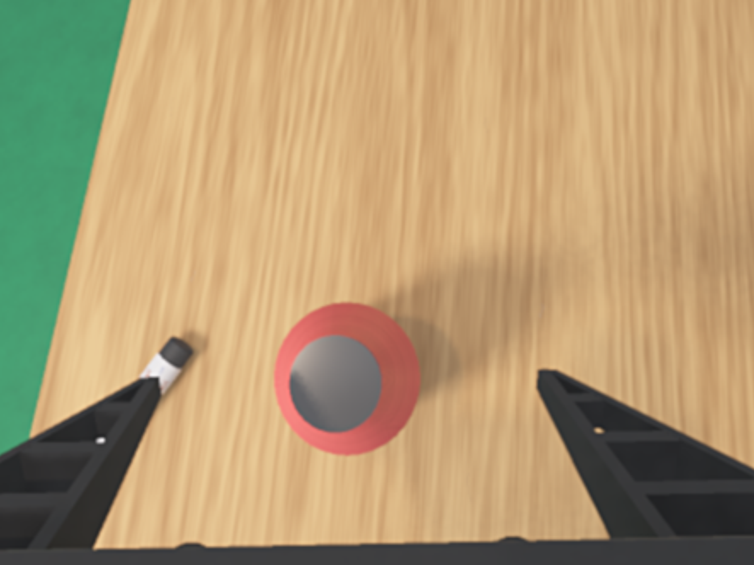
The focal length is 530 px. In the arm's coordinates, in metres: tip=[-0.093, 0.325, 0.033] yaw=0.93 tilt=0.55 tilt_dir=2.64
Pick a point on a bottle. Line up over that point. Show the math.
Bottle: at (346, 378)
Going straight down, the gripper lands at: (364, 370)
Offset right in the image ≈ -0.005 m
Offset up in the image ≈ -0.003 m
Image right, in the arm's axes = (cos(yaw), sin(yaw)) = (cos(0.93), sin(0.93)) = (0.598, 0.802)
Image up, in the arm's axes = (-sin(yaw), cos(yaw)) = (-0.802, 0.598)
Move = offset right · image right + offset up · image up = -0.005 · (0.598, 0.802) + (-0.003) · (-0.802, 0.598) = (-0.001, -0.006) m
New position = tip + move = (-0.093, 0.325) + (-0.001, -0.006) = (-0.094, 0.319) m
Distance to move = √((-0.001)² + (-0.006)²) = 0.006 m
Lined up before moving (within 0.02 m)? 0.006 < 0.02, so yes
